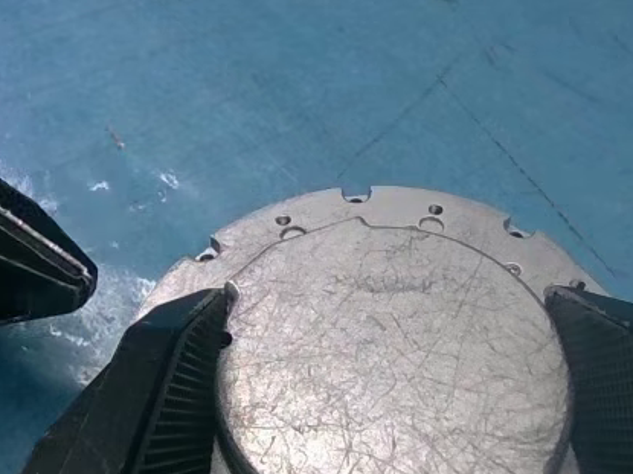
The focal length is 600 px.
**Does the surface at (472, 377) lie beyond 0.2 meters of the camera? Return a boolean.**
False

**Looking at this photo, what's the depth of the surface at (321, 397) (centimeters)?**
Its depth is about 9.1 centimeters.

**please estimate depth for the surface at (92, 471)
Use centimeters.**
It's about 6.2 centimeters away.

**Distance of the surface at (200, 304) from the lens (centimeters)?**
The camera is 9.7 centimeters from the surface at (200, 304).

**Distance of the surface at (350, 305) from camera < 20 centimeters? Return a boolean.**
True

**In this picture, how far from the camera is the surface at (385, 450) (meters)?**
About 0.085 meters from the camera.

